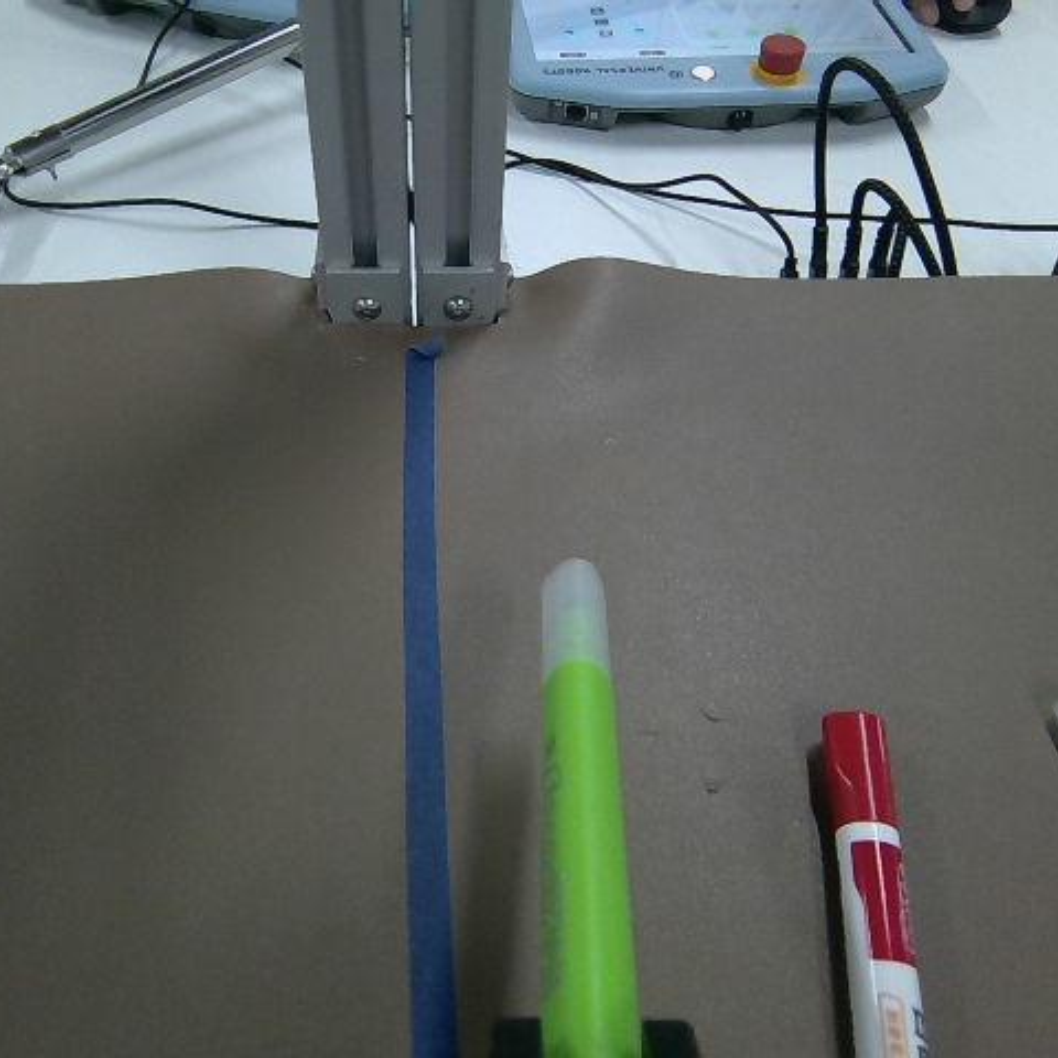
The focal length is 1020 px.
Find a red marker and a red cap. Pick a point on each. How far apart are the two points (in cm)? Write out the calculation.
Red marker: pixel (882, 975), depth ≈ 22.8 cm
Red cap: pixel (851, 737), depth ≈ 26.6 cm
Offset in the image plane ≈ 4.6 cm
Depth offset = 26.6 − 22.8 = 3.8 cm
Distance = √(offset in the image plane² + depth offset²) = √(4.6² + 3.8²) = 6.0 cm
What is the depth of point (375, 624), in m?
0.295
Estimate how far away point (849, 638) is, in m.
0.300
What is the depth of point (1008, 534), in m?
0.328
